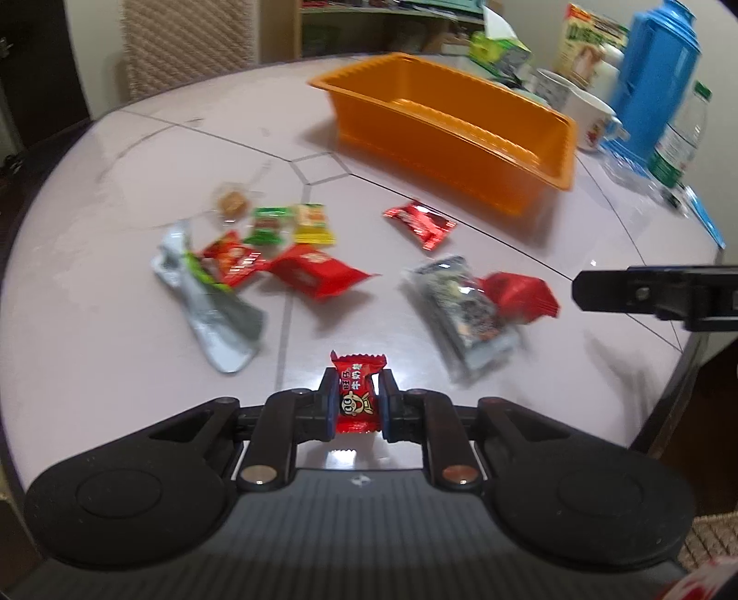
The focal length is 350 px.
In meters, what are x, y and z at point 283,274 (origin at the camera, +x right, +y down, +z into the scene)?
(-0.050, -0.012, 0.223)

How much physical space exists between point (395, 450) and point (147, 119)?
0.517m

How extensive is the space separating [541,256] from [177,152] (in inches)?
15.70

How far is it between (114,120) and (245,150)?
0.970ft

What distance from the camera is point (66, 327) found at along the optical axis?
19.7 centimetres

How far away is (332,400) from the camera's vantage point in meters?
0.108

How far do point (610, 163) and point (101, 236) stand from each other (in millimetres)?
667

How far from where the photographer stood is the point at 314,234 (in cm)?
25.9

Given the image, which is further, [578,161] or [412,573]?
[578,161]

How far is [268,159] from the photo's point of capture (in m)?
0.329

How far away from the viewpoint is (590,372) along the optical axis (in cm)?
21.7

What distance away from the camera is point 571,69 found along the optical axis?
53.8 centimetres

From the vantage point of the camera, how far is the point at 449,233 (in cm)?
28.6

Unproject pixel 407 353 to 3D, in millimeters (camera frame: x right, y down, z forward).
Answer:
(30, 39, 218)

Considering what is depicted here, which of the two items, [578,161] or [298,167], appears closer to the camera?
[298,167]

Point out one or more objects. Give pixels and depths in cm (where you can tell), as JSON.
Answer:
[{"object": "small red wrapper", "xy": [420, 224], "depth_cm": 26.9}, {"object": "silver-green torn wrapper", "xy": [208, 300], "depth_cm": 20.0}, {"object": "dark clear-wrapped pack", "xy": [464, 319]}, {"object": "empty orange tray", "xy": [461, 139], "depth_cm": 26.1}, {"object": "small red candy", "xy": [355, 393], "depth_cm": 13.7}, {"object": "red pack", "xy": [316, 275], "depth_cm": 20.8}]

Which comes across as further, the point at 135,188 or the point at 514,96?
the point at 514,96

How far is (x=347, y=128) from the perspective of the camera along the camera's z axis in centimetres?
34.6
